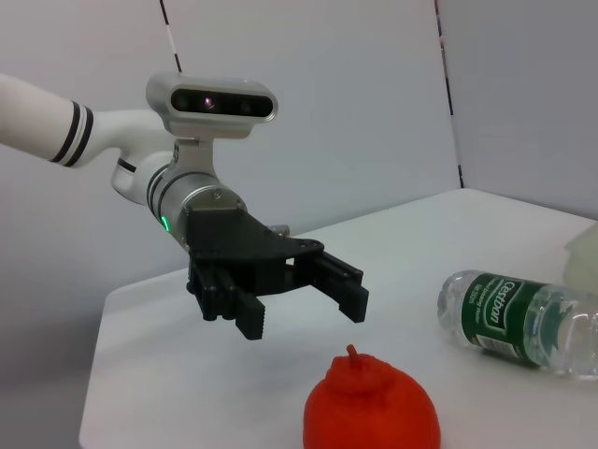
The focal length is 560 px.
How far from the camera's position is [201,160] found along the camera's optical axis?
0.441m

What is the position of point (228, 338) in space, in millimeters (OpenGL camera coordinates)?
(-81, -118, -596)

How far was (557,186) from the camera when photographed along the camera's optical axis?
744 millimetres

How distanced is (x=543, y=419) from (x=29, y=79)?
27.76 inches

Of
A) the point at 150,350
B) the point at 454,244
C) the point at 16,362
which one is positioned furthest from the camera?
the point at 16,362

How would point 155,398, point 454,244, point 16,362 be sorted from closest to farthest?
point 155,398 < point 454,244 < point 16,362

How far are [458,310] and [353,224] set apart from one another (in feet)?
1.462

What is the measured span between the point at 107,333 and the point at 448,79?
24.91 inches

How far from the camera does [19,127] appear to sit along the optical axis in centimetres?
45.3

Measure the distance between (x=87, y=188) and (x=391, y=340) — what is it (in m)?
0.499

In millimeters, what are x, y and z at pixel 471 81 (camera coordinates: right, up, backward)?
(249, 215, -852)

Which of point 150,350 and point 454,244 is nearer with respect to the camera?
point 150,350

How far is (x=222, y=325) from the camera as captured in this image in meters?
0.630

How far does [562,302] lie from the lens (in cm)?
40.1

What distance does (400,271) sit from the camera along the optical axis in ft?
2.205

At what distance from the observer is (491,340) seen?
0.441m

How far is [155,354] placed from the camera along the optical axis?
0.598 m

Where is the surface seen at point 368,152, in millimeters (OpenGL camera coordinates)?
(103, 119, -914)

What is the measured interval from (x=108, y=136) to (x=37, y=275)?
0.409 meters

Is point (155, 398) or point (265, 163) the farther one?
point (265, 163)

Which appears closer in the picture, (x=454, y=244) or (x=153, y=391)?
(x=153, y=391)

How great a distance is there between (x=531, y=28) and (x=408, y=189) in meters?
0.322

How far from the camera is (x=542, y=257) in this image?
2.047ft
